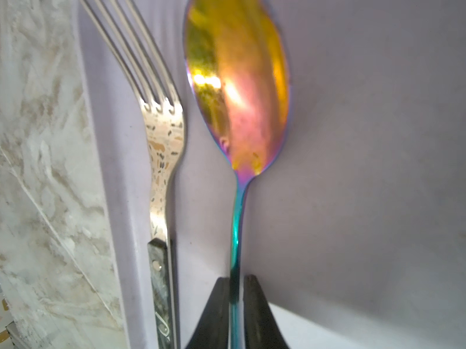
> How far to go forward till I'm level with the grey handle? Answer in mm. A rough figure will do. Use a full sentence.
The forward distance from the fingertips along the gripper's axis to the grey handle is 10 mm.
> How far away is the fork from the hand's fingertips? Answer in mm. A rough figure will do. Use a full sentence.
Distance from the claw tips to the fork is estimated at 98 mm.
> The grey handle - right of the hand or not? Write 1 for yes and 0 for no.
0
